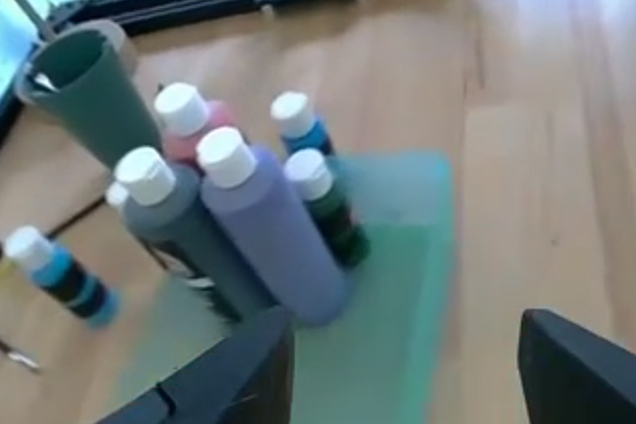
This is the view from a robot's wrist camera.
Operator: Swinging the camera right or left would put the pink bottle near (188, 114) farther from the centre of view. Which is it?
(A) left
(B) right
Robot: B
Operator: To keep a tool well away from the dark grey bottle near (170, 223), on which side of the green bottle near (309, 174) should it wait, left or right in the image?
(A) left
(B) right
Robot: B
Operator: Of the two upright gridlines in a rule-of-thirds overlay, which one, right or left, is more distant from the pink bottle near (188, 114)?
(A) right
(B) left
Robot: A
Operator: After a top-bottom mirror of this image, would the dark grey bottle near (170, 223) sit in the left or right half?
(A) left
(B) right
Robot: A
